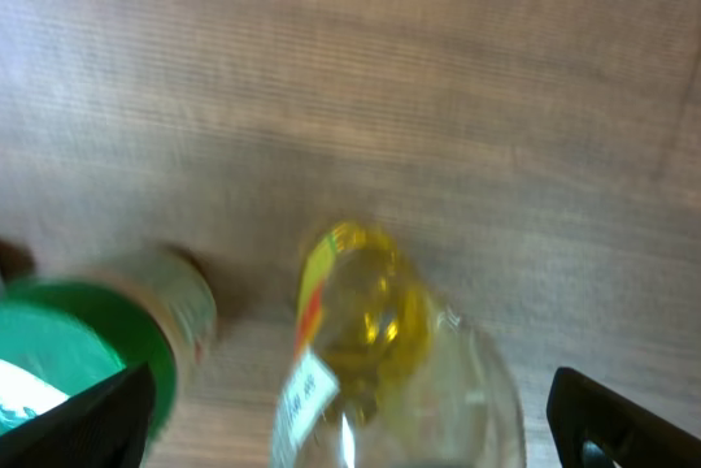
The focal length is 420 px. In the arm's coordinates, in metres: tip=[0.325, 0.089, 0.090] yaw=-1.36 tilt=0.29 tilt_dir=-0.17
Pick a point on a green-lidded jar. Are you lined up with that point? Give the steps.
Green-lidded jar: pixel (94, 320)
Going straight down, the gripper lands at: (327, 273)
Offset right in the picture ≈ -0.067 m
Offset up in the picture ≈ 0.008 m, ignoring height (the point only appears below the landing spot because of the viewpoint)
Picture right, in the arm's axes = (cos(yaw), sin(yaw)) = (cos(-1.36), sin(-1.36)) = (0.209, -0.978)
Picture up, in the arm's axes = (-sin(yaw), cos(yaw)) = (0.978, 0.209)
Move = offset right × picture right + offset up × picture up = -0.067 × (0.209, -0.978) + 0.008 × (0.978, 0.209) = (-0.006, 0.067) m
Target = tip + move = (0.325, 0.089) + (-0.006, 0.067) = (0.319, 0.156) m
Distance to move = √((-0.006)² + 0.067²) = 0.067 m
Lined up (within 0.02 m)? 0.067 ≥ 0.02, so no
